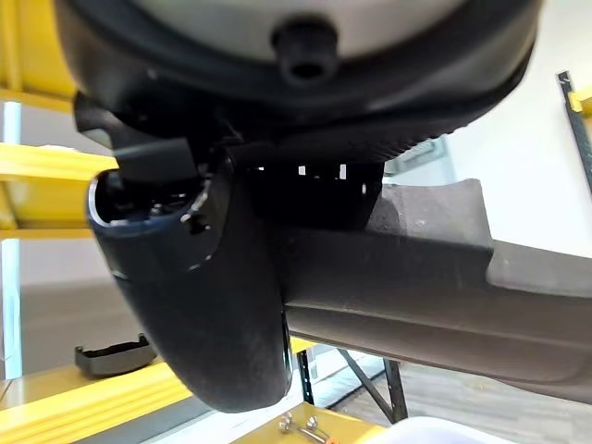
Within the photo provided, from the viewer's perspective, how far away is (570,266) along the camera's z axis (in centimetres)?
8.9

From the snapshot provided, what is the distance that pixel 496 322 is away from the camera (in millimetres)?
87

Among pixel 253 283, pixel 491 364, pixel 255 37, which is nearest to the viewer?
pixel 255 37

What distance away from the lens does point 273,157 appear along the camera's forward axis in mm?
73

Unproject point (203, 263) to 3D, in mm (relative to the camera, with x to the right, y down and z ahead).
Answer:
(-21, 7, 63)

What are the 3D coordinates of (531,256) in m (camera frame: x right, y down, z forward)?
(0.074, 0.008, 0.087)

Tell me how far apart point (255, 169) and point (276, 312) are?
0.045 metres

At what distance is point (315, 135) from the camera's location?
0.217 ft

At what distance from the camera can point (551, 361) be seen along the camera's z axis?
95 mm

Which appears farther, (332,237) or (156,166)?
(332,237)

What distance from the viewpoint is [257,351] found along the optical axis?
83 mm

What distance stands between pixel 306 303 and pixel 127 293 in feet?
0.173

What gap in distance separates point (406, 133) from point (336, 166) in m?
0.035

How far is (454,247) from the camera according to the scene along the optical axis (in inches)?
3.20

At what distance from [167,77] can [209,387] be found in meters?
0.082

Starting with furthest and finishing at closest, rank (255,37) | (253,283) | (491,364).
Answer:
(491,364) > (253,283) > (255,37)

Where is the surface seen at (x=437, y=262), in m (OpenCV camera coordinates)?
(0.042, 0.009, 0.082)

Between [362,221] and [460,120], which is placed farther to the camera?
[362,221]

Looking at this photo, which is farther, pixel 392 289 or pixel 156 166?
pixel 392 289

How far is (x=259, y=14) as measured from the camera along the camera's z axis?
1.70 inches

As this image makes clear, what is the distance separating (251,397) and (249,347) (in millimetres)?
24

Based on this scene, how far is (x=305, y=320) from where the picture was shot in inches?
4.01

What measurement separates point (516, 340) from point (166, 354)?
109mm
